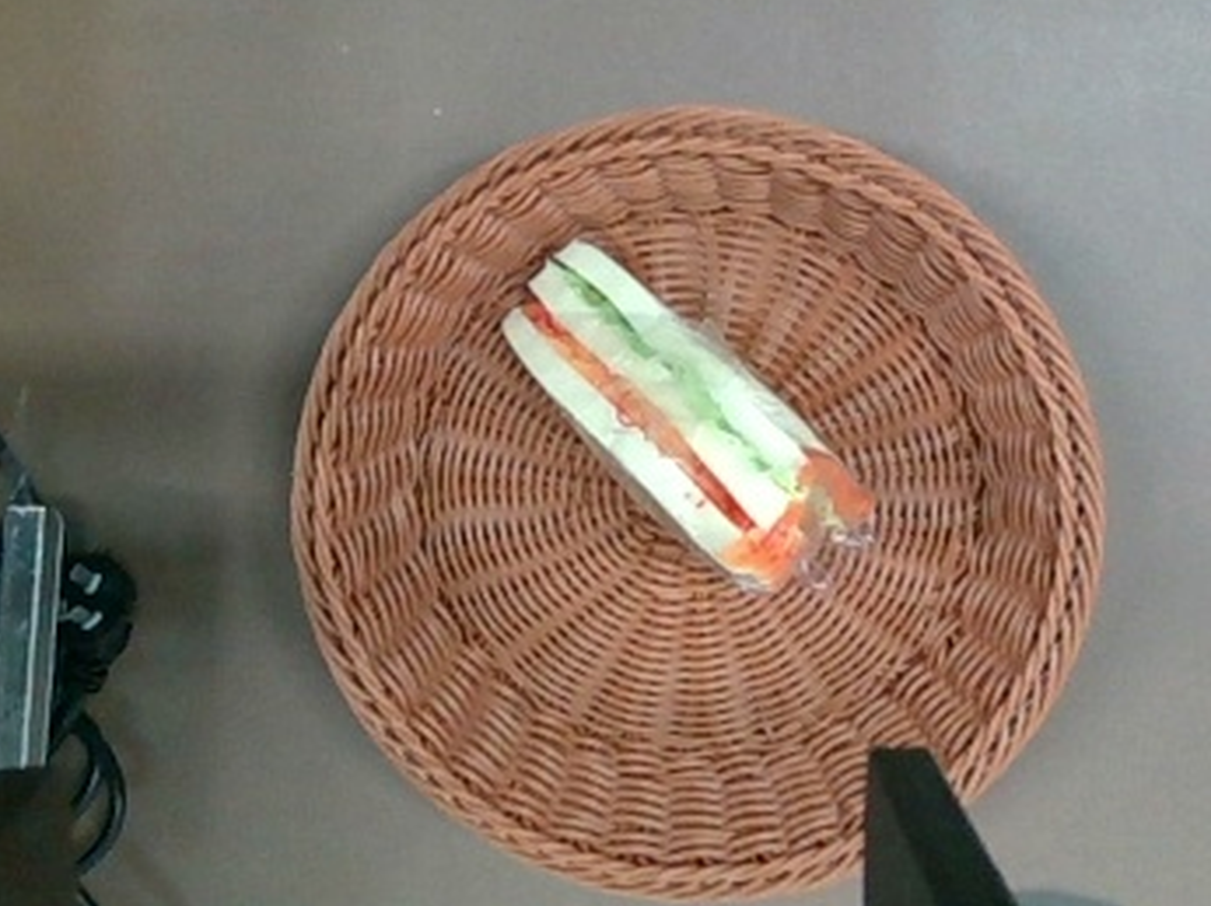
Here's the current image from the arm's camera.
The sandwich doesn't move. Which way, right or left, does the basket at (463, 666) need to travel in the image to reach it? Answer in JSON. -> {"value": "right"}
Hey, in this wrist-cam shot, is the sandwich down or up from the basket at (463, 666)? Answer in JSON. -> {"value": "up"}
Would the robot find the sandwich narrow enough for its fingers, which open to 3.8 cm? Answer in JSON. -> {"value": false}
